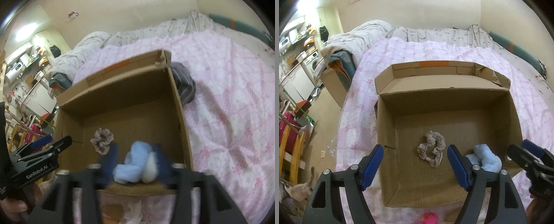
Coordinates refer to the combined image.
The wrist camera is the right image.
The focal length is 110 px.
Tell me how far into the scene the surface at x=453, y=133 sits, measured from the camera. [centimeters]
24.4cm.

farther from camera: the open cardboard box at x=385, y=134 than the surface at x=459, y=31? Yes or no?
No.

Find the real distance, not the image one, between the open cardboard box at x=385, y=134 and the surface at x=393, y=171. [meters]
0.081m.

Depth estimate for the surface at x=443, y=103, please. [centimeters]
21.8cm.

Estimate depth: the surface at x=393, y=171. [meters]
0.192m.

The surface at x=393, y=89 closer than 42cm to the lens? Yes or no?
Yes.

